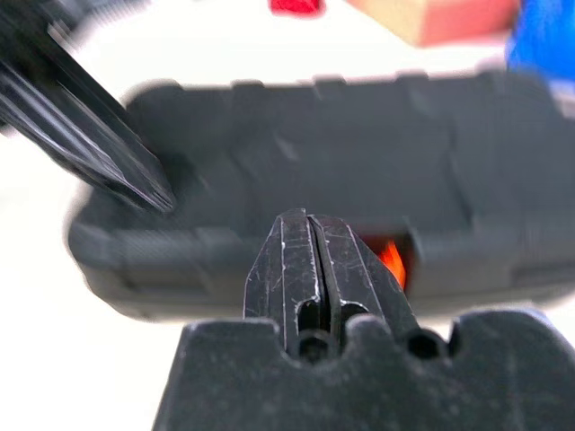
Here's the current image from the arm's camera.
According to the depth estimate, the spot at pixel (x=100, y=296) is 147 mm from the camera.
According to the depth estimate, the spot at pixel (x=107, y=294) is 143 mm from the camera.
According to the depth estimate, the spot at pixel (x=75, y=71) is 135 mm from the camera.
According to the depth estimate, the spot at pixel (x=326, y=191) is 138 mm from the camera.
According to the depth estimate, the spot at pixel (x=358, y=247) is 76 mm from the camera.
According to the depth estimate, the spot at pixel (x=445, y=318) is 144 mm from the camera.
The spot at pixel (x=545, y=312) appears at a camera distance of 155 mm.
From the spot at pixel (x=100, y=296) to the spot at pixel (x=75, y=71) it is 90 mm.
